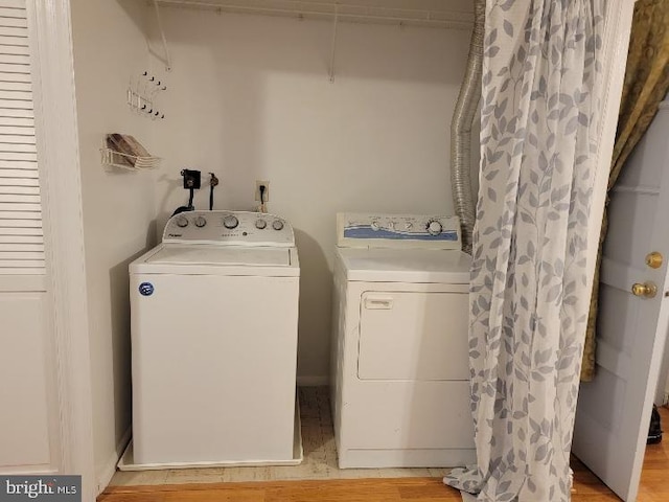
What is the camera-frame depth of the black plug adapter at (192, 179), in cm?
222.9
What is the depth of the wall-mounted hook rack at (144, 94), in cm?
205.3
